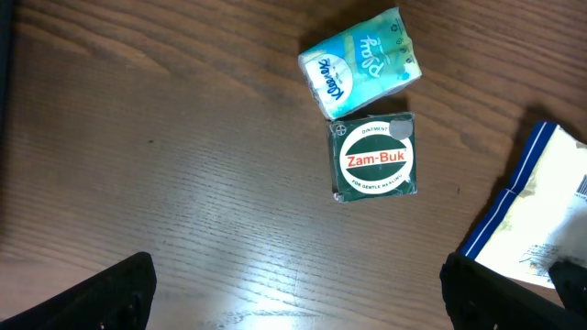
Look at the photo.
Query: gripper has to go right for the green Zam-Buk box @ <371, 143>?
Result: yep
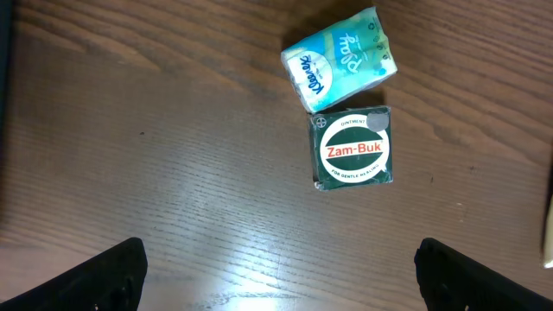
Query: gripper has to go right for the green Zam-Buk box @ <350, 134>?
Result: yep
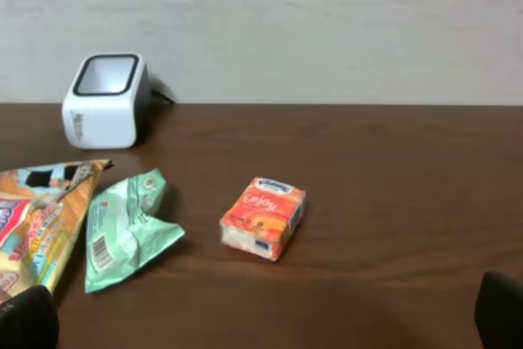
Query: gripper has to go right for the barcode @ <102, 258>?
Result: nope
